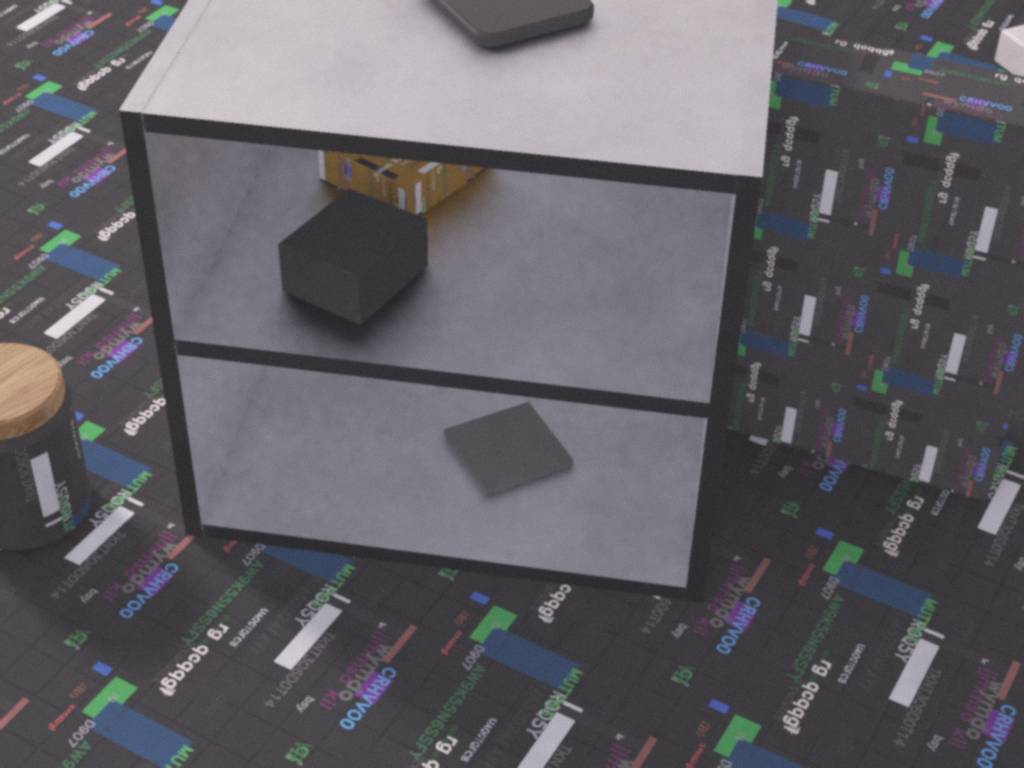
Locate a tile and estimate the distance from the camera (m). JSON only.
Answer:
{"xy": [507, 448], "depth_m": 1.089}

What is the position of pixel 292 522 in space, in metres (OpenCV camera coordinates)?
(-0.135, 0.085, 1.042)

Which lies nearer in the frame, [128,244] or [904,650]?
[904,650]

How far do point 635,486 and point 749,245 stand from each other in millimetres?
271

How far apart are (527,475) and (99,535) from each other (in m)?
0.269

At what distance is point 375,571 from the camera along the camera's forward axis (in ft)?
3.374

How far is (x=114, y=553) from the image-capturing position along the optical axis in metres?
1.036

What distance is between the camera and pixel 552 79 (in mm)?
878

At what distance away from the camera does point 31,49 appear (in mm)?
1489

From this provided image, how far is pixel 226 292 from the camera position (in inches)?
38.43

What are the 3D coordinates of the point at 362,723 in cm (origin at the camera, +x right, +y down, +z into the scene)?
(-8.3, 18.9, 94.2)

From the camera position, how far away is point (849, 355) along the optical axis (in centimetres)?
105.3

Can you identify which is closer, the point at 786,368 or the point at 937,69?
the point at 937,69

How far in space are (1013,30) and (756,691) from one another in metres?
0.769

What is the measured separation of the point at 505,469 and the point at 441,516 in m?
0.055

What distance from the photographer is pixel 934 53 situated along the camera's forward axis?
59.56 inches

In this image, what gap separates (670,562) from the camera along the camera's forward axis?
102.3 centimetres

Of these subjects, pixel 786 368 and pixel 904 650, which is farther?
pixel 786 368
